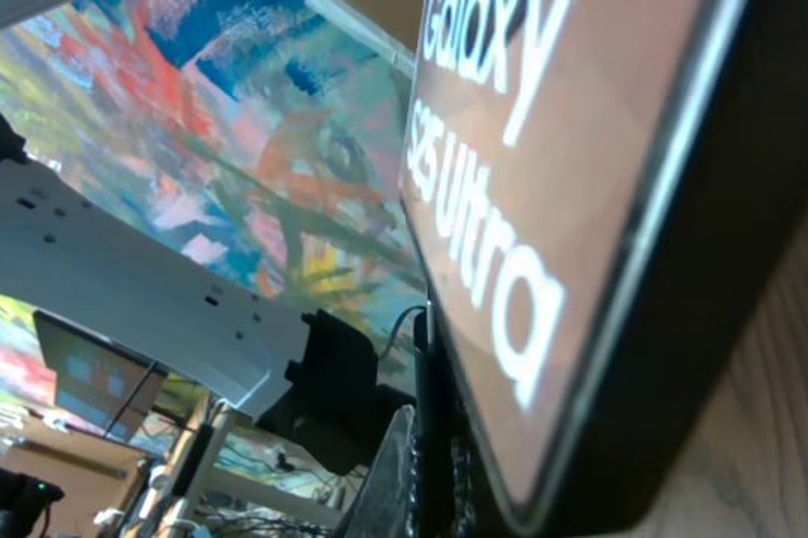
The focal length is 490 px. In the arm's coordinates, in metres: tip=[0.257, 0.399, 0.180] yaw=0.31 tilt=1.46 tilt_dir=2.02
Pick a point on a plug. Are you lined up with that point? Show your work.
Plug: pixel (433, 435)
Spot straight below the gripper: below the image
Gap right in the image ≈ 0.013 m
Gap up in the image ≈ -0.009 m (measured in the arm's xy plane; from this camera angle, the point appears above the landing spot)
Image right, in the arm's axes = (cos(yaw), sin(yaw)) = (cos(0.31), sin(0.31)) = (0.952, 0.305)
Image up, in the arm's axes = (-sin(yaw), cos(yaw)) = (-0.305, 0.952)
Move = gap right × image right + gap up × image up = 0.013 × (0.952, 0.305) + (-0.009) × (-0.305, 0.952) = (0.015, -0.005) m
Goal = tip + move = (0.257, 0.399) + (0.015, -0.005) = (0.272, 0.394) m
Distance to move = √(0.015² + (-0.005)²) = 0.016 m
Lined up (within 0.02 m)? 0.016 < 0.02, so yes
